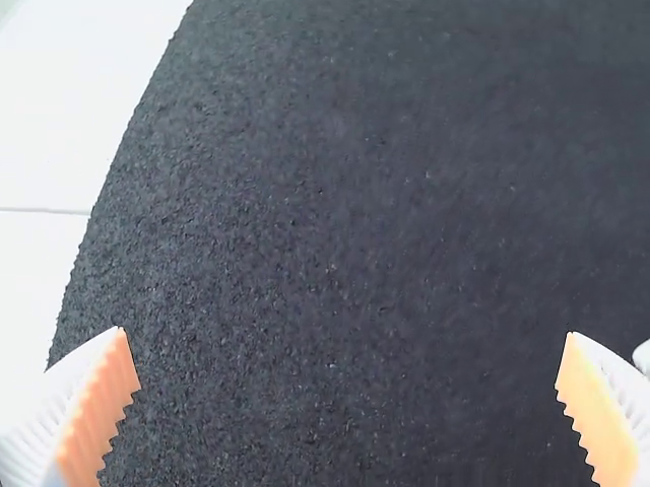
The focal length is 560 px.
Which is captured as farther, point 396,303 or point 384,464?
point 396,303

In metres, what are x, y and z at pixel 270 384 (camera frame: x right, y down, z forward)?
(-0.031, 0.051, 0.215)

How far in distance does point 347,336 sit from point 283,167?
0.297 feet

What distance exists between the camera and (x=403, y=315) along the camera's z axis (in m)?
0.225

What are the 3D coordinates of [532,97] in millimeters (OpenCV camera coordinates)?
(99, -85, 280)

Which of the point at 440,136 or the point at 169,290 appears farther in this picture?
the point at 440,136

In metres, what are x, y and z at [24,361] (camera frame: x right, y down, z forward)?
(-0.167, 0.056, 0.237)

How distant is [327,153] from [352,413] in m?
0.125

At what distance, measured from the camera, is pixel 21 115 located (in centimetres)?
32.5

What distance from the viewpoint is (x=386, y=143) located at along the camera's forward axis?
0.268 m

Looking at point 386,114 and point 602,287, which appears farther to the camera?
point 386,114

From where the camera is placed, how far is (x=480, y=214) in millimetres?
246

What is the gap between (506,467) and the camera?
0.630 ft

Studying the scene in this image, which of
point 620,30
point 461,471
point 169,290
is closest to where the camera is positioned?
point 461,471

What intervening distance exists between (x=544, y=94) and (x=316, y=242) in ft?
0.498

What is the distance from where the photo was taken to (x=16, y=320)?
0.249m

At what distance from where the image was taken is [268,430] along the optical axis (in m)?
0.205

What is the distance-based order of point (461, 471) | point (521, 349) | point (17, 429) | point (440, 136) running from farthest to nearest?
point (440, 136), point (521, 349), point (461, 471), point (17, 429)

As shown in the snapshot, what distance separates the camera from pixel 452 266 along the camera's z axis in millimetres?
234

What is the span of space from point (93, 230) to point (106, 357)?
0.556ft

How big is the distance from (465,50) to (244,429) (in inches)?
9.29

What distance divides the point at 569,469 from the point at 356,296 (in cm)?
11.4

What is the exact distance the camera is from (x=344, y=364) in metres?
0.217
